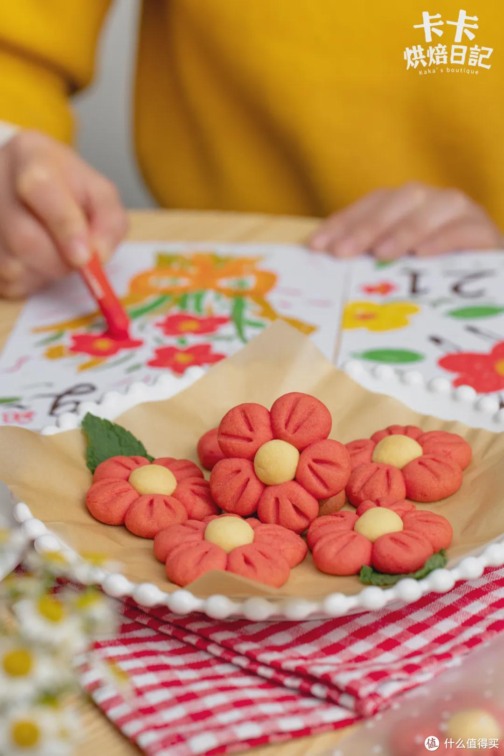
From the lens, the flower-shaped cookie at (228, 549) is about 460mm away.
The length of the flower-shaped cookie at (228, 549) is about 54mm.
